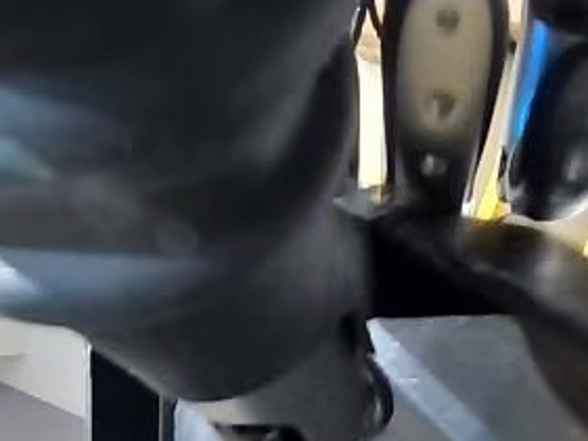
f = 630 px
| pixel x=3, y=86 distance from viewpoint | 5.9 cm |
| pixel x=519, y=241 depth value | 9.8 cm |
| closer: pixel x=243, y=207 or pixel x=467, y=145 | pixel x=243, y=207 |
